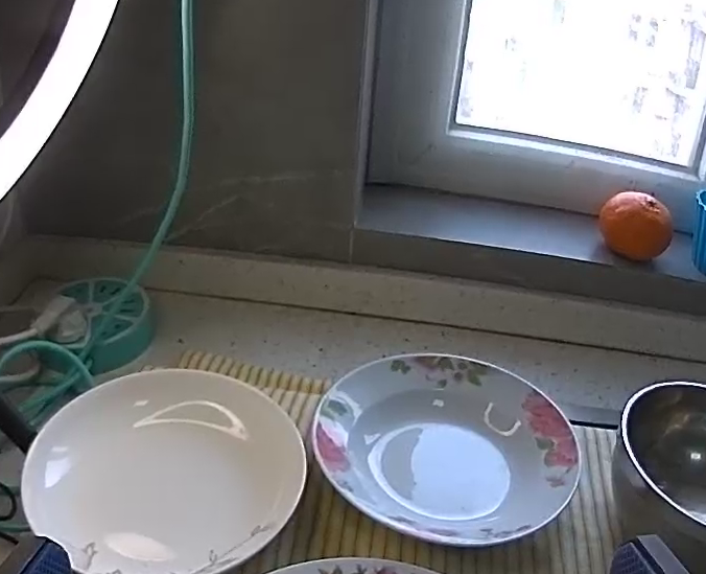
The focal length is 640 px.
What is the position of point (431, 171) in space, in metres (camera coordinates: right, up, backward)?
(0.084, 0.123, -0.678)

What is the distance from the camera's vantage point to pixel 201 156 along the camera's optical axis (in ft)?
1.889

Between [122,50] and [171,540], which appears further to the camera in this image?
[122,50]

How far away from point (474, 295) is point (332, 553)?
31.4 centimetres

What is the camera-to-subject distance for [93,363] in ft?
1.700

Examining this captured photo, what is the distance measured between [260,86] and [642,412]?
1.311ft

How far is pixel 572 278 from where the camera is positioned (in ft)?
1.945

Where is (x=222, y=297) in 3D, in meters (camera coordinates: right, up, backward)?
(-0.130, -0.009, -0.636)

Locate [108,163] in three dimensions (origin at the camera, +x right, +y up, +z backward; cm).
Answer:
(-23.7, 12.4, -58.9)

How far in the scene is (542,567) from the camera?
0.354 m

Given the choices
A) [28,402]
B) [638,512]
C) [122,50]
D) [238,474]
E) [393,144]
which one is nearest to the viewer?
[638,512]

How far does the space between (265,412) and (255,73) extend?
0.290 meters

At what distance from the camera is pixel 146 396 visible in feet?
1.416

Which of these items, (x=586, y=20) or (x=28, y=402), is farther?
(x=586, y=20)

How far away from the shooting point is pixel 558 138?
678mm

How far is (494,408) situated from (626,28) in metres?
0.436

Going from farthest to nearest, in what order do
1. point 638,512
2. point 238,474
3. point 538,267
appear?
1. point 538,267
2. point 238,474
3. point 638,512

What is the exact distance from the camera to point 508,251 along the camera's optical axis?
0.589 m

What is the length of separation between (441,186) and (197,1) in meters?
0.321

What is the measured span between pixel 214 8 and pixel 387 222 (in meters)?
0.256

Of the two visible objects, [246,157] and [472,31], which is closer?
[246,157]

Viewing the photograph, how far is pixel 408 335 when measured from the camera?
60.7cm

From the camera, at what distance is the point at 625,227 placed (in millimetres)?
576
